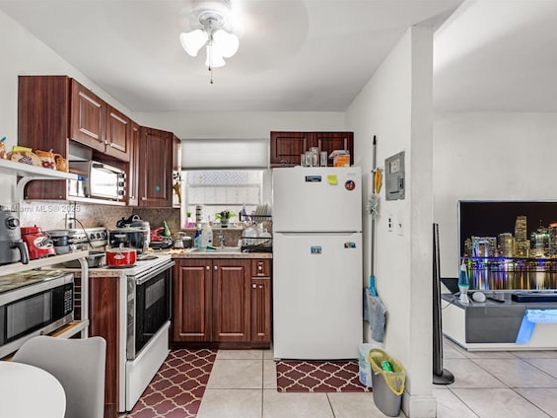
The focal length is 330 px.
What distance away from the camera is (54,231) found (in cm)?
213

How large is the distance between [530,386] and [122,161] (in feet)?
12.6

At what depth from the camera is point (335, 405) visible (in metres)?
2.27

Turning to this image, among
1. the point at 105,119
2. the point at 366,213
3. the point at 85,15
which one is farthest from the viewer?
the point at 366,213

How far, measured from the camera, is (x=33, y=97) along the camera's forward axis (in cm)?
212

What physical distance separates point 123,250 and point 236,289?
1.16 m

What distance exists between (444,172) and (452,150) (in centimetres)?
28

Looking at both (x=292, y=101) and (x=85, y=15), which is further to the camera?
(x=292, y=101)

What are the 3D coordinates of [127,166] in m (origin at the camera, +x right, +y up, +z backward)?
(-1.43, 0.41, -3.07)

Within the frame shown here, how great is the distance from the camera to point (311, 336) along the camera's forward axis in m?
2.90

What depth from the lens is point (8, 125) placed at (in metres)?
2.04

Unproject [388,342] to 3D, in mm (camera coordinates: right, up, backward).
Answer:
(837, -1016, -2528)

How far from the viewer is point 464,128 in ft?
12.7

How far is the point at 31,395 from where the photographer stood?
98cm

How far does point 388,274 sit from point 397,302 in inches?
9.6

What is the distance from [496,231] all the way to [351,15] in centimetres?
280

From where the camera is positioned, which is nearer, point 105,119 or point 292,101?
point 105,119

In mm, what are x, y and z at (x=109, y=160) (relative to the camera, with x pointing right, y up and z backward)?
(-1542, 446, -2960)

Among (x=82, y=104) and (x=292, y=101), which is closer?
(x=82, y=104)

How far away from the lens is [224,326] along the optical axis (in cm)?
312

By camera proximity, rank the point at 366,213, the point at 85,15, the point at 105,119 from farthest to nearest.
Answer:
the point at 366,213 > the point at 105,119 > the point at 85,15

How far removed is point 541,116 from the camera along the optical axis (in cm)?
396

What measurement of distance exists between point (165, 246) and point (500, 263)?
3544 mm
